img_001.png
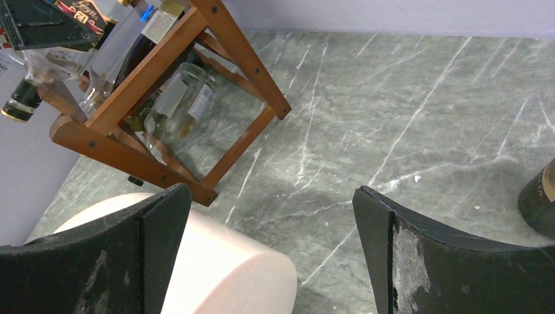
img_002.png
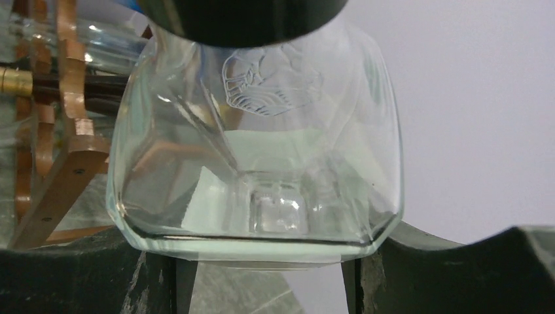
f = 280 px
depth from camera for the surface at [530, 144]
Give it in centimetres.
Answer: ~42.0 cm.
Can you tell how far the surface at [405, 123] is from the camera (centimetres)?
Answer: ~48.7 cm.
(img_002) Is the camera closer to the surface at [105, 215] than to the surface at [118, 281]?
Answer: Nope.
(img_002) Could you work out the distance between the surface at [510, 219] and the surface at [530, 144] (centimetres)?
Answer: ~12.0 cm.
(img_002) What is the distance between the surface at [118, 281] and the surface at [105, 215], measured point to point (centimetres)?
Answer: ~47.3 cm.
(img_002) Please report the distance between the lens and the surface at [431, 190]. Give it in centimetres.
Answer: ~48.8 cm.
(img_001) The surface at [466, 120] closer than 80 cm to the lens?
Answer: Yep.
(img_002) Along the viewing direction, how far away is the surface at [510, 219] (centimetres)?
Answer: ~43.9 cm.
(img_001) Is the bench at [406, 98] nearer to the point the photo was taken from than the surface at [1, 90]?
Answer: Yep.
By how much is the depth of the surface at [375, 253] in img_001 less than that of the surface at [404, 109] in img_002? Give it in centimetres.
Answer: 36.8 cm.
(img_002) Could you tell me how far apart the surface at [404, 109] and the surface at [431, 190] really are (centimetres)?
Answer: ~14.8 cm.
